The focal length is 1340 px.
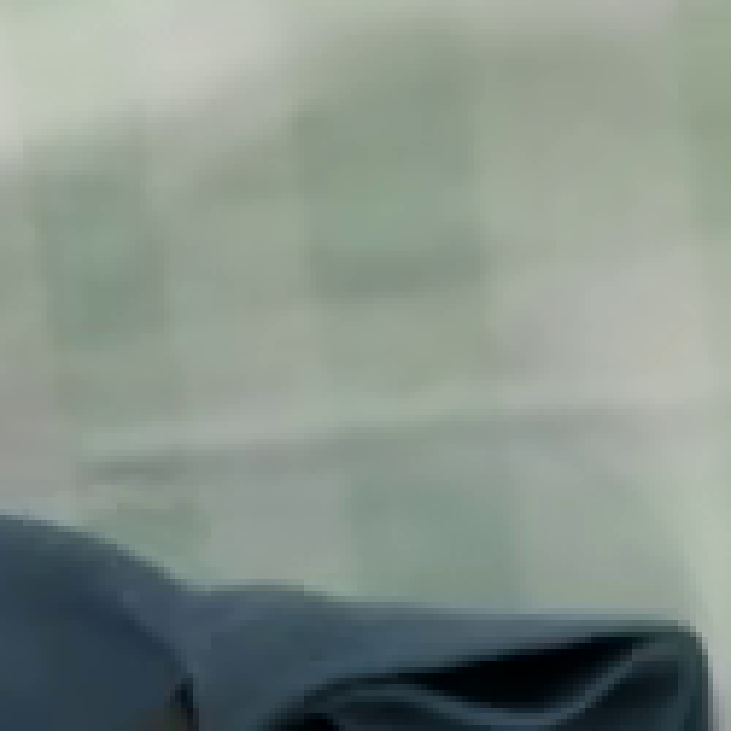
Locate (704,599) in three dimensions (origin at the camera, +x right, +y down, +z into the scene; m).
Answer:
(0.059, 0.041, 0.240)

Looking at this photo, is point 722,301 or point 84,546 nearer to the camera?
point 722,301

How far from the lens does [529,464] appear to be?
0.837 ft

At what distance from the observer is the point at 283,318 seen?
0.281 metres

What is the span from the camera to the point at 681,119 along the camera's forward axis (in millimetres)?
231

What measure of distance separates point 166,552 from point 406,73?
12.3 centimetres

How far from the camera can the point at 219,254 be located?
28.8cm

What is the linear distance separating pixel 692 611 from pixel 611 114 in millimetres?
88

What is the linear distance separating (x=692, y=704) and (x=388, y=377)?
8.3 centimetres

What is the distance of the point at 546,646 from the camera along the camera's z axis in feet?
0.800

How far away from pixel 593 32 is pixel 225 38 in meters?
0.080

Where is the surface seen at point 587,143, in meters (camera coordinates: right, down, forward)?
(0.038, -0.038, 0.240)

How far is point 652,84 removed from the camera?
9.17 inches

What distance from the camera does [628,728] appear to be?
0.242 metres

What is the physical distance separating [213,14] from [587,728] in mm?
159

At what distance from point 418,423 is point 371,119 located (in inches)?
2.35

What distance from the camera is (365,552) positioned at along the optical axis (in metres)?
0.278

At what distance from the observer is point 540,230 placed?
0.247m

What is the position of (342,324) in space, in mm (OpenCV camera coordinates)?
(-5, -8, 274)
